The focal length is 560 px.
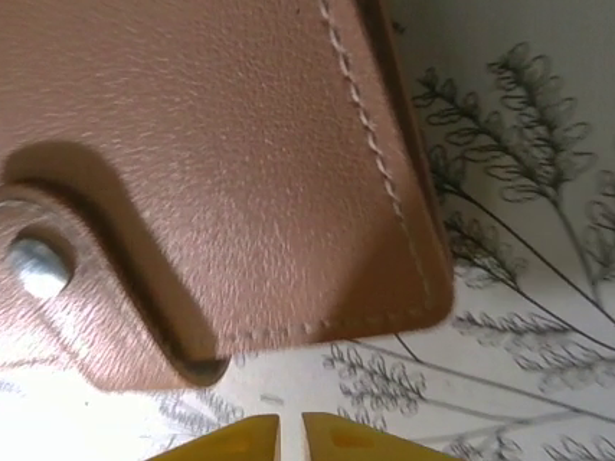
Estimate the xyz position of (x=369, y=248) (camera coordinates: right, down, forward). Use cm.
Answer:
(0.8, 0.2, 6.9)

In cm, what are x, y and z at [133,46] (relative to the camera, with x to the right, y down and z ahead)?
(-2.0, -2.1, 6.4)

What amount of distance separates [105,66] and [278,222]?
28 millimetres

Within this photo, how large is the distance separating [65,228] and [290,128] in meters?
0.035

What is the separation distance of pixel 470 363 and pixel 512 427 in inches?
0.59

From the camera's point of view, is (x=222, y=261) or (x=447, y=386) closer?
(x=222, y=261)

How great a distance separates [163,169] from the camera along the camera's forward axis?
70 mm

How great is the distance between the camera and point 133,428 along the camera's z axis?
0.131m

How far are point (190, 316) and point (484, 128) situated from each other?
4.9cm

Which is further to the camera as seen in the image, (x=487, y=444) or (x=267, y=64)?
(x=487, y=444)

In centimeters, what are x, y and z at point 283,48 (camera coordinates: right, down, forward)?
(-0.3, -2.0, 6.1)

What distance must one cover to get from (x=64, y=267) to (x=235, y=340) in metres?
0.027

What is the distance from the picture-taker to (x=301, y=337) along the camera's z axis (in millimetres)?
79

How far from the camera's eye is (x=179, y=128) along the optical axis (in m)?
0.067

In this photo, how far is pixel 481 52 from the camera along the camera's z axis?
0.073 metres

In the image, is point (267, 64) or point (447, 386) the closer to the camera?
point (267, 64)

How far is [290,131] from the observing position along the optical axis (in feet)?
0.212

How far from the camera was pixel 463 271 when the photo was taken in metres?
0.088

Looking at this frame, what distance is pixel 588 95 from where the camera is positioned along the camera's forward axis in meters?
0.072

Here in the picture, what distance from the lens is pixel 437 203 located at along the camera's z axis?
8.1 centimetres

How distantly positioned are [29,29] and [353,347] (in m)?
0.071
